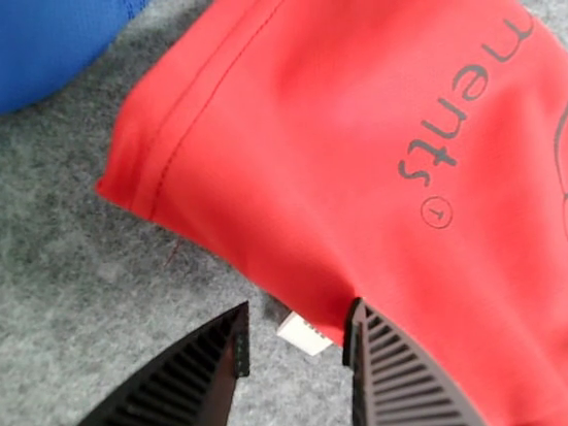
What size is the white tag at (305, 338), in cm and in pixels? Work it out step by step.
Physical size ≈ 1.6 cm
Opposite edges: (283, 321), (321, 351)
Apparent size = sqrt((321 - 283)^2 + (351 - 321)^2) = 48 px
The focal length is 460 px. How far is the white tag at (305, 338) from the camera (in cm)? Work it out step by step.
Depth = focal length * physical size / apparent size = 460 * 1.6 / 48 = 15.3 cm
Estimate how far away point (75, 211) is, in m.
0.144
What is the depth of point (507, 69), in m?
0.153
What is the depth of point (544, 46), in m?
0.154
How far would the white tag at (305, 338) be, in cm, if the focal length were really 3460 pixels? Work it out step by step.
Depth = focal length * physical size / apparent size = 3460 * 1.6 / 48 = 115.3 cm
